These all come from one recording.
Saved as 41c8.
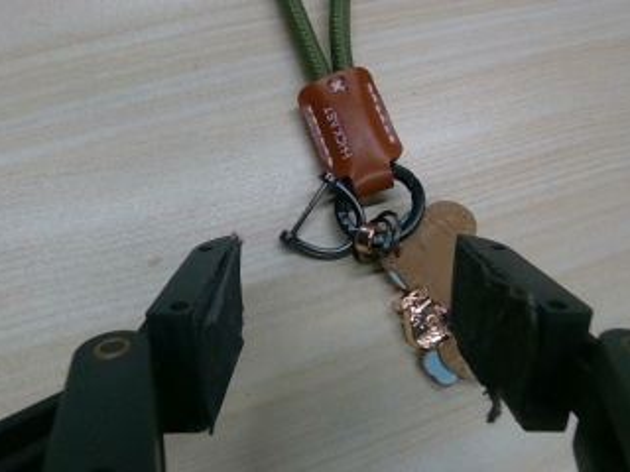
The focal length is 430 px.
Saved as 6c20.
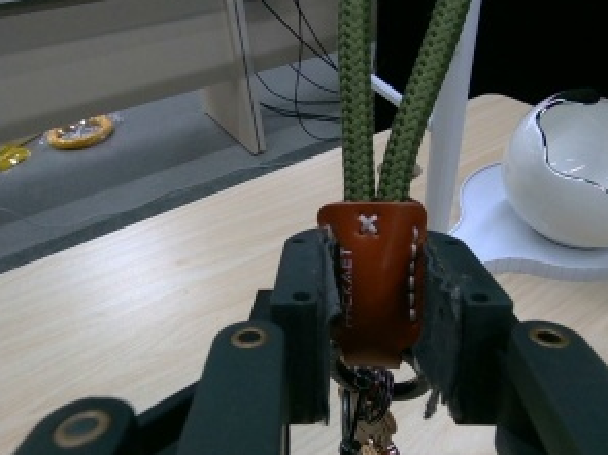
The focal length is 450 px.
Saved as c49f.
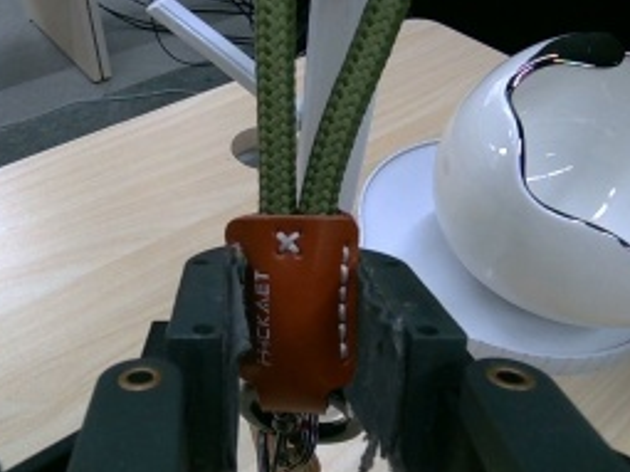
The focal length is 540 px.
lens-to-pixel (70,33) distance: 1.571 m.
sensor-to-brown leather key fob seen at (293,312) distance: 0.095 m.
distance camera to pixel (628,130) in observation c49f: 0.291 m.
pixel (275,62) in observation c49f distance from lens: 0.097 m.
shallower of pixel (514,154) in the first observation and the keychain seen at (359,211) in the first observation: The keychain seen at (359,211) in the first observation.
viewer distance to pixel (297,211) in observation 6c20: 0.459 m.
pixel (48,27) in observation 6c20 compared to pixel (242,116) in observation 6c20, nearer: Pixel (48,27) in observation 6c20.
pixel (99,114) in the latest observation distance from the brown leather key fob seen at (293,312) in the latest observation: 1.557 m.
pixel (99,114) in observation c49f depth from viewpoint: 1.480 m.
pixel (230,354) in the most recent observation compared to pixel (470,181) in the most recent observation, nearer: Pixel (230,354) in the most recent observation.
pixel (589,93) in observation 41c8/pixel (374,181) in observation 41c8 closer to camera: Pixel (374,181) in observation 41c8.
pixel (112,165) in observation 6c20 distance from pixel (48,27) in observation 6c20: 0.668 m.
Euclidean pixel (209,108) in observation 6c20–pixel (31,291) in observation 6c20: 1.859 m.
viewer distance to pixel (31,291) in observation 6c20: 0.400 m.
